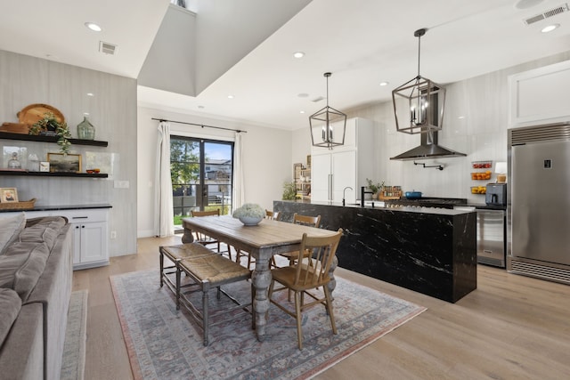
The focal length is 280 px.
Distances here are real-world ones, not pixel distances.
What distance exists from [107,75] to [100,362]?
13.2ft

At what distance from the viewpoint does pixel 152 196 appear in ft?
19.9

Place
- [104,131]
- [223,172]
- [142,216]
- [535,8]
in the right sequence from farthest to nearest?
1. [223,172]
2. [142,216]
3. [104,131]
4. [535,8]

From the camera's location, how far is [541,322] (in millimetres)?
2369

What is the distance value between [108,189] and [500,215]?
566 cm

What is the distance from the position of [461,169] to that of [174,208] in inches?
228

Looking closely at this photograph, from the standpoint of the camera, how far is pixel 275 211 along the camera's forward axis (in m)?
5.05

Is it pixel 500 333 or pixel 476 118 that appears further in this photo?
pixel 476 118

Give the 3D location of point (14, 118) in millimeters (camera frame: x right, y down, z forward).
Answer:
(-3521, -928, 3656)

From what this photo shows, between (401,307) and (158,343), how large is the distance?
6.83 ft

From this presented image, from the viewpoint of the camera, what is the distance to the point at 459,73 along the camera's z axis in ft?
14.2

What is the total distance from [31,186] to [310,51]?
4.09 metres

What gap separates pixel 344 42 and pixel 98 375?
3783 mm

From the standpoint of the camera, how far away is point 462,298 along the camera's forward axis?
2.85 metres

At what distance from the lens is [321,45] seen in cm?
340

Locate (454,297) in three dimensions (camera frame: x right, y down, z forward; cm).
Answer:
(166, 105, 275)

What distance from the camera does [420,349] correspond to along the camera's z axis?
1986mm

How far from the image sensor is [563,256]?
128 inches

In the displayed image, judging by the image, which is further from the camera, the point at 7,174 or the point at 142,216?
the point at 142,216

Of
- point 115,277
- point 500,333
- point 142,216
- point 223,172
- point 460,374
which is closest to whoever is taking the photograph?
point 460,374

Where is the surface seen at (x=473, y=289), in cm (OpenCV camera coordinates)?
(205, 109, 306)

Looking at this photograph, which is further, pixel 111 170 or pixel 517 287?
pixel 111 170

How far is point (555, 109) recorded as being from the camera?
332 centimetres
